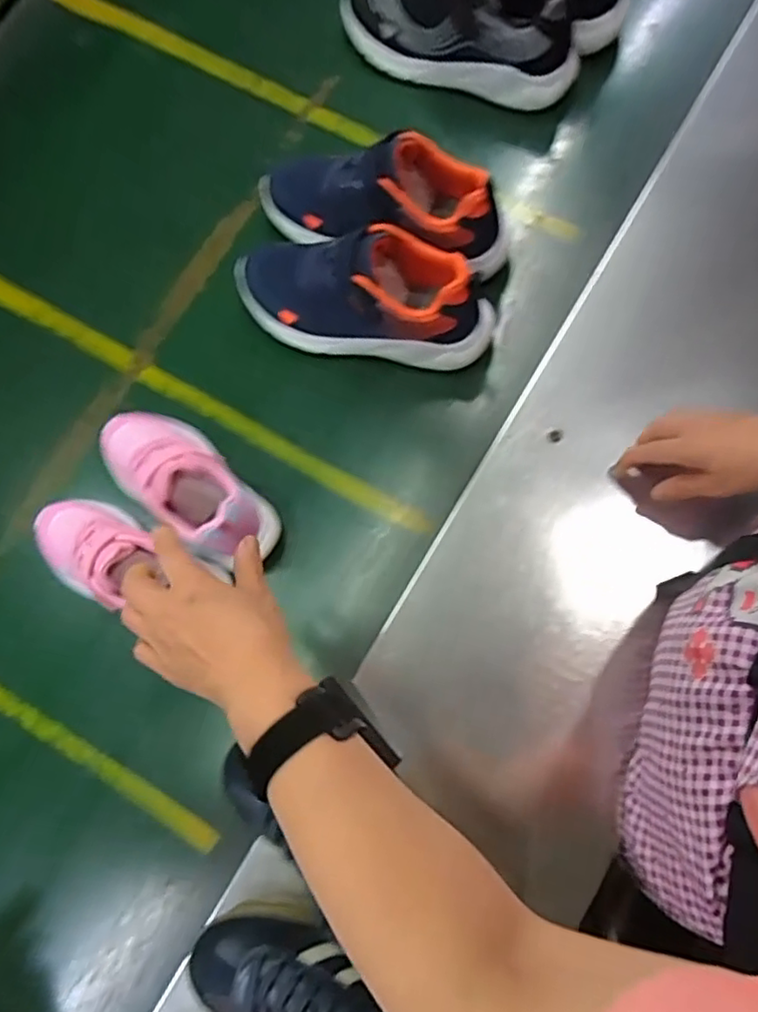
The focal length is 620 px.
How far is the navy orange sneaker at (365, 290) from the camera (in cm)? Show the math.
Edges: (234, 274), (496, 312)
True size across the view ≈ 25.7 cm
Apparent size = sqrt((496 - 234)^2 + (312 - 274)^2) = 265 px
Depth = focal length * true size / apparent size = 620 * 25.7 / 265 = 60.1 cm
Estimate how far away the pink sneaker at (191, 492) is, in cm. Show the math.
Edges: (117, 415), (263, 560)
True size across the view ≈ 19.7 cm
Apparent size = sqrt((263 - 117)^2 + (560 - 415)^2) = 206 px
Depth = focal length * true size / apparent size = 620 * 19.7 / 206 = 59.3 cm
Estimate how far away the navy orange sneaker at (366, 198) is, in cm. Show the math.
Edges: (258, 185), (506, 235)
True size across the view ≈ 25.0 cm
Apparent size = sqrt((506 - 258)^2 + (235 - 185)^2) = 253 px
Depth = focal length * true size / apparent size = 620 * 25.0 / 253 = 61.3 cm
